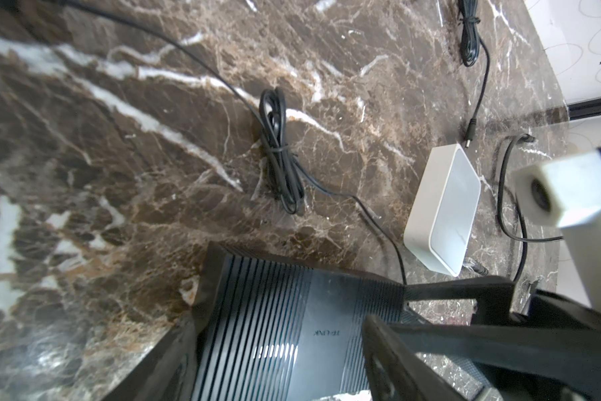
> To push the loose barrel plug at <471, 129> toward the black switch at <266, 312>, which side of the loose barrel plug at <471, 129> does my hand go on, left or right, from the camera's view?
Right
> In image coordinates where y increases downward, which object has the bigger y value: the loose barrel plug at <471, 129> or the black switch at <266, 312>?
The black switch
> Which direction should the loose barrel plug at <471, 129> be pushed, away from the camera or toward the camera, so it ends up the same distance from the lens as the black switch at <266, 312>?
Toward the camera
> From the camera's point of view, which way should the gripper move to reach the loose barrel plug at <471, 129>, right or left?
Right
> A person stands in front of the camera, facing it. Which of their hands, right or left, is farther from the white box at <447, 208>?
Right
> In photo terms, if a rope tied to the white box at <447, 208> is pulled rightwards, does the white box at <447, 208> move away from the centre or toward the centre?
Away from the centre
